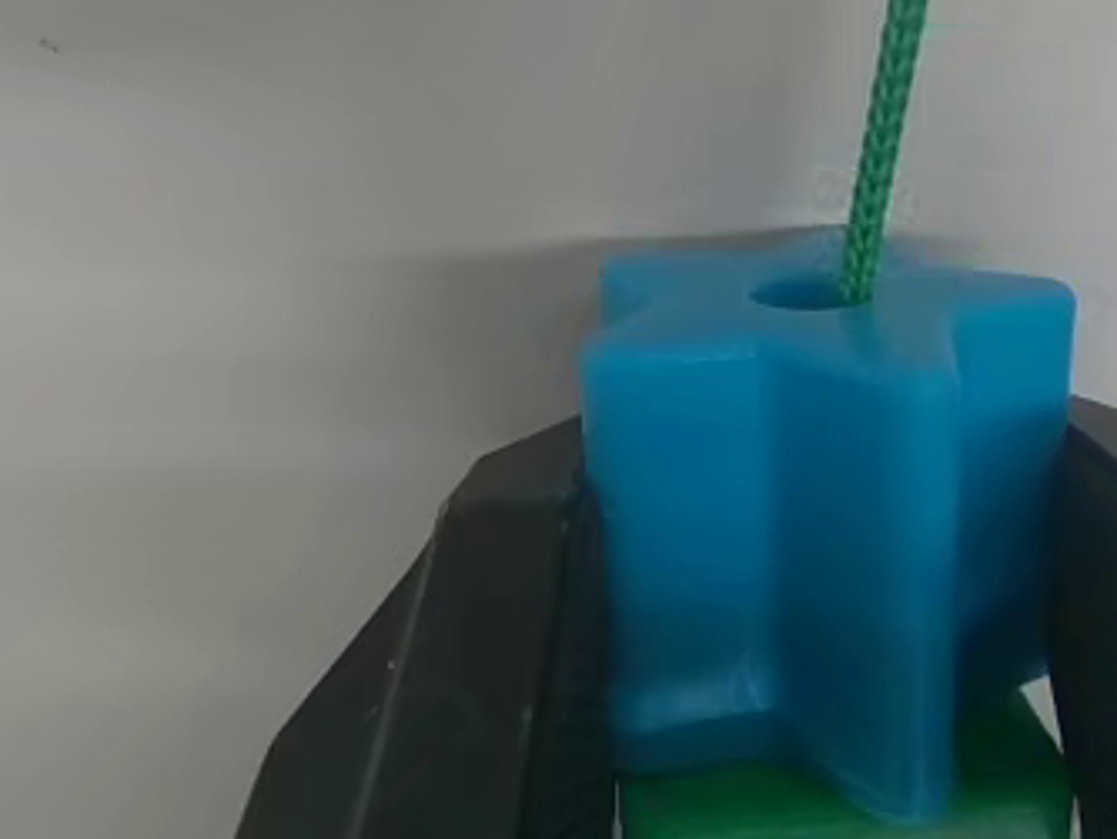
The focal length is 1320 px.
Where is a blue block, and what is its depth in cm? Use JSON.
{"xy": [821, 479], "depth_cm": 7.7}
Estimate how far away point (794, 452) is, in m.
0.078
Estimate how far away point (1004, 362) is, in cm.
8.0
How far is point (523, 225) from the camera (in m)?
0.103
